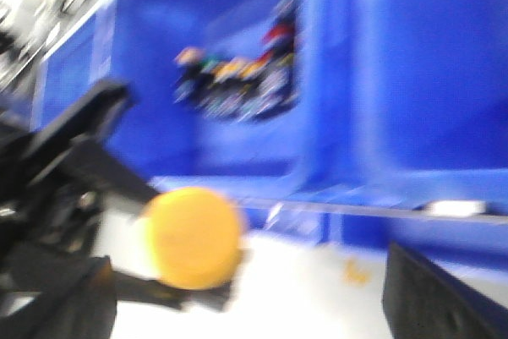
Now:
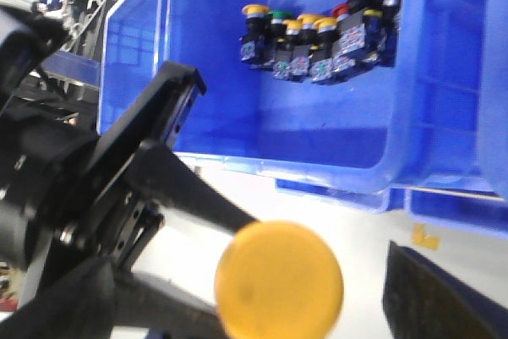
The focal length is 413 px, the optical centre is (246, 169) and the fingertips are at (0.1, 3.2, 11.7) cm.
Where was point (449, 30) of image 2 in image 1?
[341, 70]
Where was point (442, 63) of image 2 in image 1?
[335, 96]
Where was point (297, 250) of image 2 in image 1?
[204, 206]
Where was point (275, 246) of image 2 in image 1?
[186, 203]
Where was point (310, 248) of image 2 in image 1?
[215, 205]
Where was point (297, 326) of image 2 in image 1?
[208, 262]
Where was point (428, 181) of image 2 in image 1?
[334, 189]
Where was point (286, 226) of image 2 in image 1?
[196, 190]
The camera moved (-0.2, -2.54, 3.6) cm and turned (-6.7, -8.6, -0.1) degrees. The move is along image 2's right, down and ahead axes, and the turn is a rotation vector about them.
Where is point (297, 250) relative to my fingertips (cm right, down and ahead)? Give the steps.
In image 1: (204, 206)
Lens distortion: small
Without the rotation = (204, 206) rotated by (6.7, 8.6, 0.1) degrees = (266, 157)
Disparity in y = 157 - 250 = -93 px
Pixels from centre = 157 - 169 = -12 px
Depth = (focal length · move down - pixels from centre · move ahead) / disparity = (413 · (-2.54) - (-12) · 3.6) / (-93) = (-1049.02 - (-43.2)) / (-93) = -1005.82 / (-93) = 10.8 cm
Right of the camera = (x - centre x) · depth / focal length = (297 - 246) · 10.8 / 413 = 1.3 cm
Down from the camera = (y - centre y) · depth / focal length = (250 - 169) · 10.8 / 413 = 2.1 cm
Offset = (right, down, depth) - fingertips = (1.3, 2.1, 10.8) - (0.1, 3.2, 11.7) = (1.2, -1.1, -0.9) cm
Between the fingers? maybe
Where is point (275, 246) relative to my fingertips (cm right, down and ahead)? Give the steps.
In image 1: (186, 203)
Lens distortion: small
Without the rotation = (186, 203) rotated by (6.7, 8.6, 0.1) degrees = (249, 154)
Disparity in y = 154 - 246 = -92 px
Pixels from centre = 154 - 169 = -15 px
Depth = (focal length · move down - pixels from centre · move ahead) / disparity = (413 · (-2.54) - (-15) · 3.6) / (-92) = (-1049.02 - (-54)) / (-92) = -995.02 / (-92) = 10.8 cm
Right of the camera = (x - centre x) · depth / focal length = (275 - 246) · 10.8 / 413 = 0.8 cm
Down from the camera = (y - centre y) · depth / focal length = (246 - 169) · 10.8 / 413 = 2.0 cm
Offset = (right, down, depth) - fingertips = (0.8, 2.0, 10.8) - (0.1, 3.2, 11.7) = (0.7, -1.2, -0.9) cm
Between the fingers? maybe
